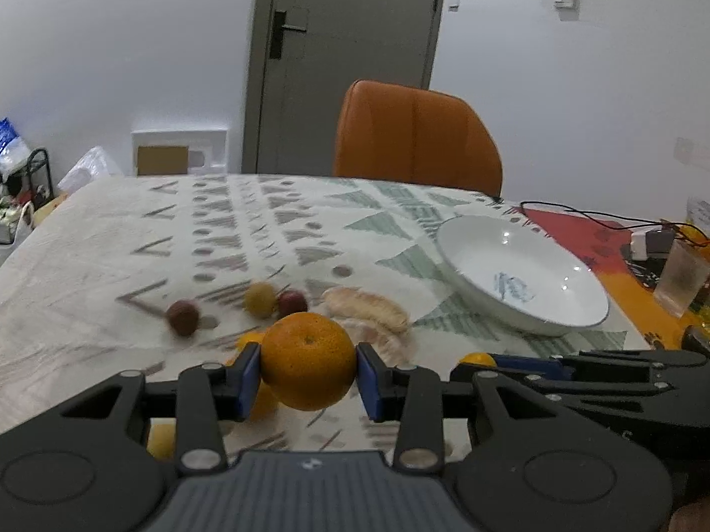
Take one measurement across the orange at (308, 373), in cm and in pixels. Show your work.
Real span ≈ 3.8 cm
Opposite edges: (308, 312), (308, 410)
Span in the image = 410 - 312 = 98 px
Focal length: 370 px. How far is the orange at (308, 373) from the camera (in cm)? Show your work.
Depth = focal length * real span / span in the image = 370 * 3.8 / 98 = 14.3 cm
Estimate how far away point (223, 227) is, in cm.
40.0
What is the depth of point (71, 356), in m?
0.216
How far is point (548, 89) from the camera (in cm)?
94.7
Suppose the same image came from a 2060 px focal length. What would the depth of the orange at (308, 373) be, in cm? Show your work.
Depth = focal length * real span / span in the image = 2060 * 3.8 / 98 = 79.9 cm
